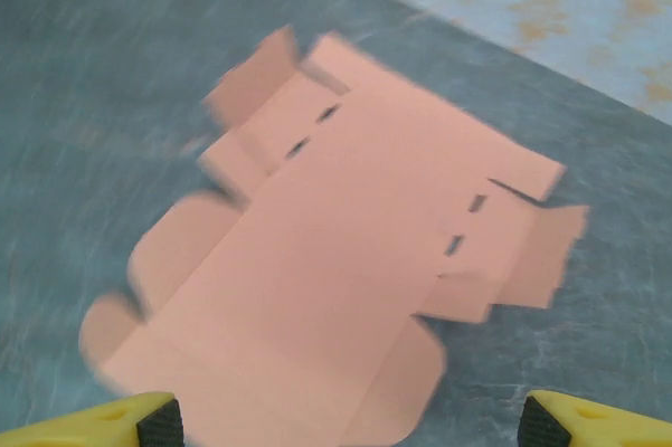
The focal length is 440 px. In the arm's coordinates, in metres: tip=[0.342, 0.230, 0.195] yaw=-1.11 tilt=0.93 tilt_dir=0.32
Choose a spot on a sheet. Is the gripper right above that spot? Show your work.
Sheet: pixel (322, 296)
Where the gripper would land: (291, 445)
Gap right in the picture ~ 0.015 m
Gap up in the picture ~ 0.094 m
Picture right, in the arm's axes = (cos(yaw), sin(yaw)) = (cos(-1.11), sin(-1.11)) = (0.445, -0.896)
Picture up, in the arm's axes = (-sin(yaw), cos(yaw)) = (0.896, 0.445)
Move = gap right * picture right + gap up * picture up = 0.015 * (0.445, -0.896) + 0.094 * (0.896, 0.445) = (0.091, 0.028) m
Target = tip + move = (0.342, 0.230) + (0.091, 0.028) = (0.433, 0.258) m
Length of the move = sqrt(0.091**2 + 0.028**2) = 0.095 m
Lined up (within 0.02 m)? 0.095 >= 0.02, so no
